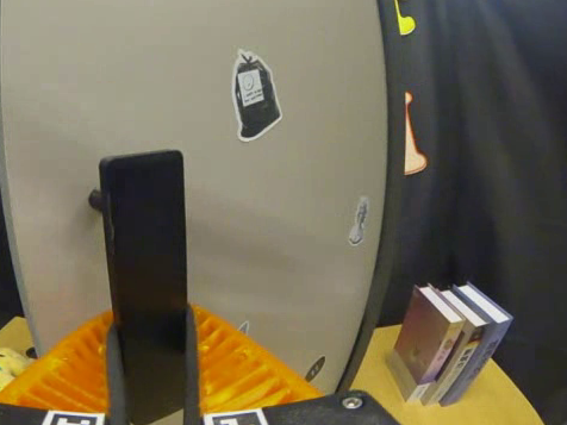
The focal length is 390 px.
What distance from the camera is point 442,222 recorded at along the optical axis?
1446 mm

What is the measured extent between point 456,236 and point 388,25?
1.245 meters

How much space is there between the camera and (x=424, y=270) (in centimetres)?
146.2

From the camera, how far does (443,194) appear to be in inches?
56.43

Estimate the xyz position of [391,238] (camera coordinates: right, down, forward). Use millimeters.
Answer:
(119, 36, 418)

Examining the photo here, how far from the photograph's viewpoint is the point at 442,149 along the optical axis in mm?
1421

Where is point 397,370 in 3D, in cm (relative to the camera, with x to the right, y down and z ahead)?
(27.4, 39.9, 77.1)

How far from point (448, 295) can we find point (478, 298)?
63 mm

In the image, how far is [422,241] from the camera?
56.74 inches

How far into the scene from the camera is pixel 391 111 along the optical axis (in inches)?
14.69

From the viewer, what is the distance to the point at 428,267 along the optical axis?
146.2 centimetres

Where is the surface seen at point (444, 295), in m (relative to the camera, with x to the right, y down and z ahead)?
(0.315, 0.188, 0.686)

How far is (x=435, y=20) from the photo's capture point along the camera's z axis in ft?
4.569

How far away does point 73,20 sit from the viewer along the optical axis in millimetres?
116
